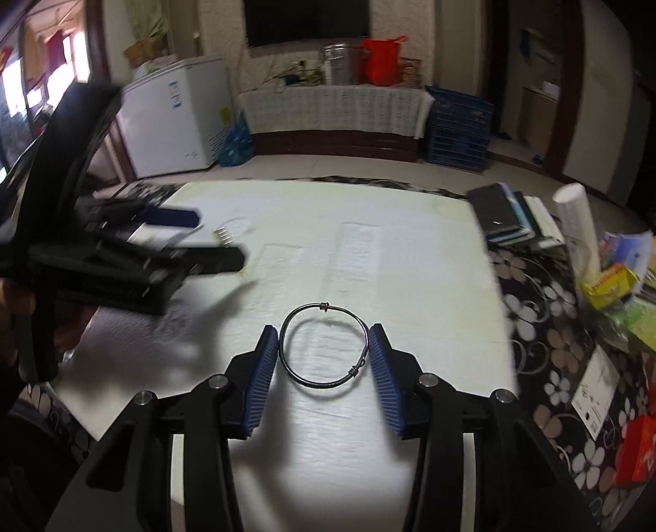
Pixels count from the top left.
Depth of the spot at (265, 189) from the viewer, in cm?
Somewhere near 26 cm.

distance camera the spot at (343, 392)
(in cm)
About 12 cm.

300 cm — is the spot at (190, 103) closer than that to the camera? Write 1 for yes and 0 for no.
1

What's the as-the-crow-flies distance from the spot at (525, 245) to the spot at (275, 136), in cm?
Around 168 cm, point to point.

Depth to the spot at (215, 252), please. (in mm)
About 137 mm from the camera.

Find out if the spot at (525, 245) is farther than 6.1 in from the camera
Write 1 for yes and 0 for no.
1

